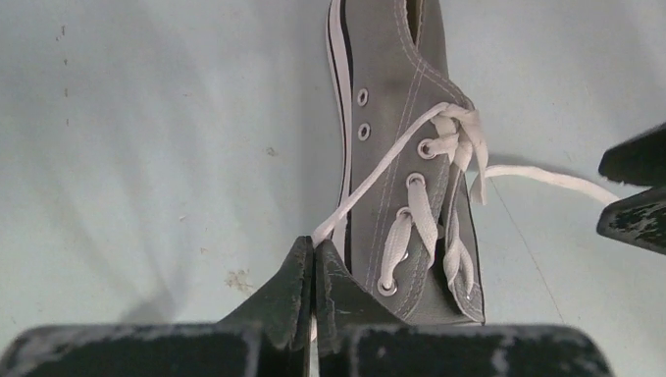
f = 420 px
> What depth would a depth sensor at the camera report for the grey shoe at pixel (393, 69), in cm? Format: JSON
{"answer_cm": 20.0}
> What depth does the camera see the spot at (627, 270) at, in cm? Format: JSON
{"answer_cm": 30.5}
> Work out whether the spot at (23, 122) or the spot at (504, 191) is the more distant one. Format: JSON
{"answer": "spot at (504, 191)"}
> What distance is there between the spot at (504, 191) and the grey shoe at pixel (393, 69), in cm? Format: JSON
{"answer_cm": 12.9}
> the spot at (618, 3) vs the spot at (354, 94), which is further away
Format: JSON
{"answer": "spot at (618, 3)"}
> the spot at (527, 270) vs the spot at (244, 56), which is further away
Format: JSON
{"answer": "spot at (527, 270)"}
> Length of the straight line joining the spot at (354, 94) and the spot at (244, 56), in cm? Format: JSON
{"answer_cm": 6.7}
